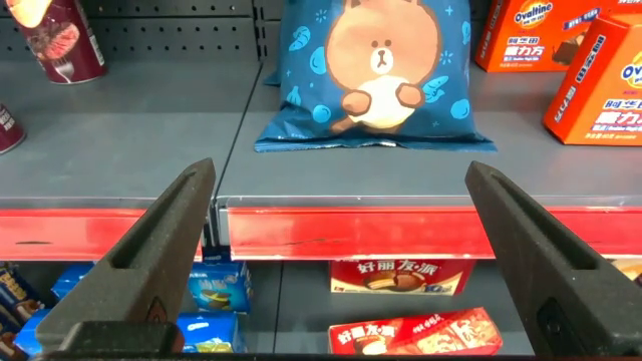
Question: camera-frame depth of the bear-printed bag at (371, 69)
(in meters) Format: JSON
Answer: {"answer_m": 0.277}

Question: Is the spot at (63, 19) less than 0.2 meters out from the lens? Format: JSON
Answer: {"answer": false}

